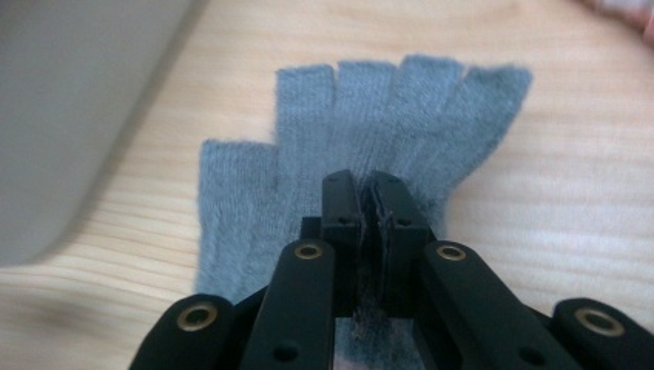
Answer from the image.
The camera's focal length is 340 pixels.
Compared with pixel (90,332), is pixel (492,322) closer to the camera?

yep

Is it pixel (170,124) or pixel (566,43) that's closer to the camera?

Pixel (566,43), I think.

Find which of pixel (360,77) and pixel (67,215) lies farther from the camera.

Pixel (67,215), it's more distant.

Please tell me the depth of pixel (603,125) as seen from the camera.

Its depth is about 12.9 centimetres.

